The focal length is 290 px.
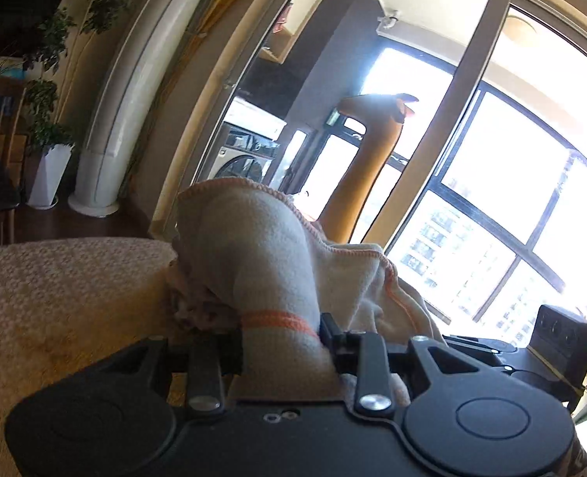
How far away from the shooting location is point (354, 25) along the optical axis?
194.6 cm

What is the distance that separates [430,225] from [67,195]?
286.3 centimetres

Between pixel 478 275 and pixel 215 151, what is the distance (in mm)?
2385

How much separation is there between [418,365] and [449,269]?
2719 millimetres

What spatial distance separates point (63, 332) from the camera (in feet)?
1.10

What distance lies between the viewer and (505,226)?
6.807 feet

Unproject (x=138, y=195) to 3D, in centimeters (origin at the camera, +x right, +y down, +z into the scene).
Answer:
(-96.4, -28.1, 162.9)

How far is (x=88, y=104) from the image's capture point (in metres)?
1.23

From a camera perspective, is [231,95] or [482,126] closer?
[231,95]

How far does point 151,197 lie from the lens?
5.153 ft

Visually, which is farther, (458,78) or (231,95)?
(231,95)

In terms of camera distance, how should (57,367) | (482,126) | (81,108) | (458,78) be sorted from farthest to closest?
1. (482,126)
2. (81,108)
3. (458,78)
4. (57,367)

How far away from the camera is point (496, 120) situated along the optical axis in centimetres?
199.5

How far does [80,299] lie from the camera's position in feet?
1.36

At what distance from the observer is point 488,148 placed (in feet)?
6.84

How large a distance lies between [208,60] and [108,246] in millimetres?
1226

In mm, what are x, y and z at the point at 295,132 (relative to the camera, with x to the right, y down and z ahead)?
(13, -857, 2249)

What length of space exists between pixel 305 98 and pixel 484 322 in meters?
2.53

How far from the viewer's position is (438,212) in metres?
2.40

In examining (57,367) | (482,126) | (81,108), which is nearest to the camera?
(57,367)

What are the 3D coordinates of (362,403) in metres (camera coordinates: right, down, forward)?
(0.016, 0.039, 0.059)

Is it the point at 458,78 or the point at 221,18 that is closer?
the point at 458,78

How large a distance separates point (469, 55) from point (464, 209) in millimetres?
1700
